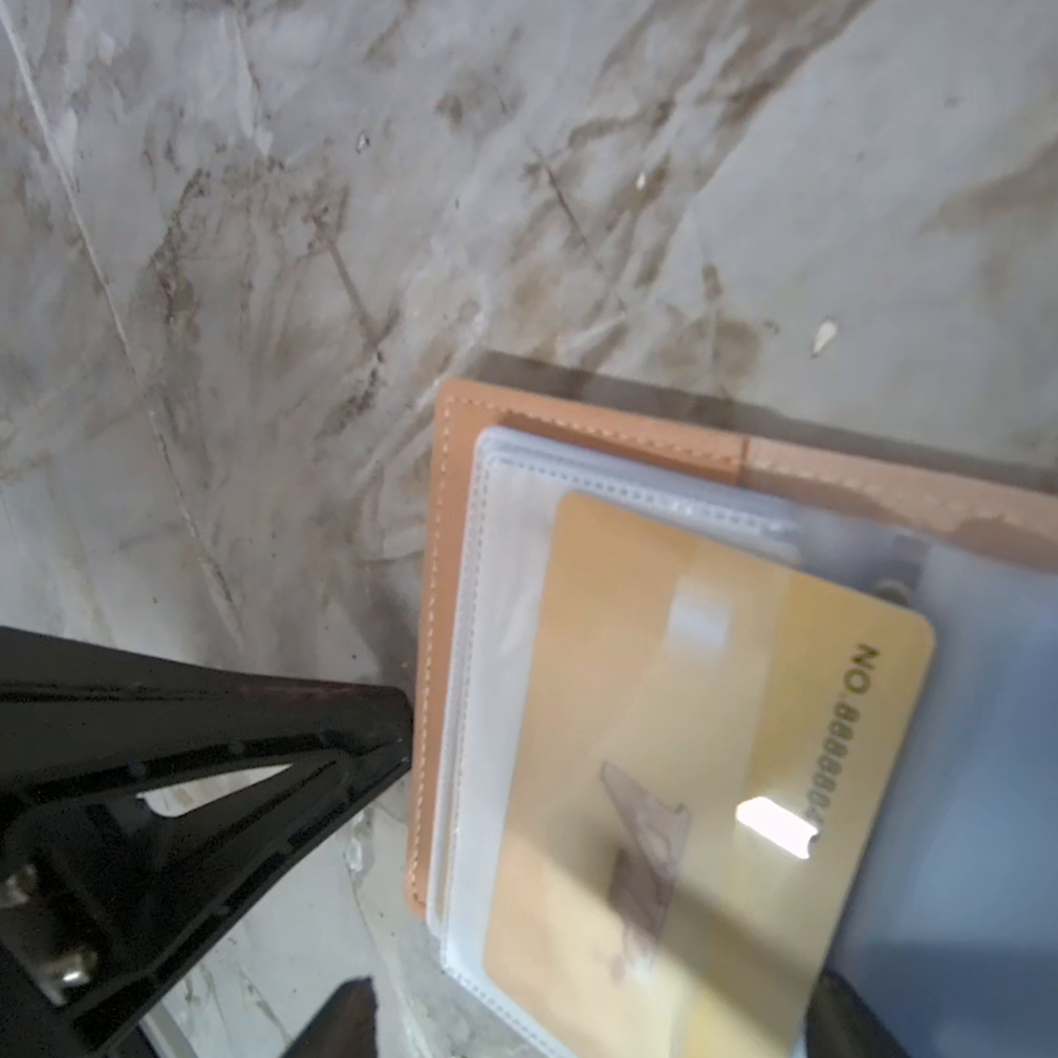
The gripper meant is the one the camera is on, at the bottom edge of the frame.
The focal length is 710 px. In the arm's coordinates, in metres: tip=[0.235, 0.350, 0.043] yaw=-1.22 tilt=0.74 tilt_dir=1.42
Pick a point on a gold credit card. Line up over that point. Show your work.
Gold credit card: pixel (711, 775)
Spot straight below the gripper: (668, 955)
Gap right in the image ≈ 0.007 m
Gap up in the image ≈ 0.029 m
Image right, in the arm's axes = (cos(yaw), sin(yaw)) = (cos(-1.22), sin(-1.22)) = (0.344, -0.939)
Image up, in the arm's axes = (-sin(yaw), cos(yaw)) = (0.939, 0.344)
Move = gap right * image right + gap up * image up = 0.007 * (0.344, -0.939) + 0.029 * (0.939, 0.344) = (0.030, 0.003) m
New position = tip + move = (0.235, 0.350) + (0.030, 0.003) = (0.265, 0.353) m
Length of the move = sqrt(0.030^2 + 0.003^2) = 0.030 m
Lined up already (within 0.02 m)? 0.030 >= 0.02, so no
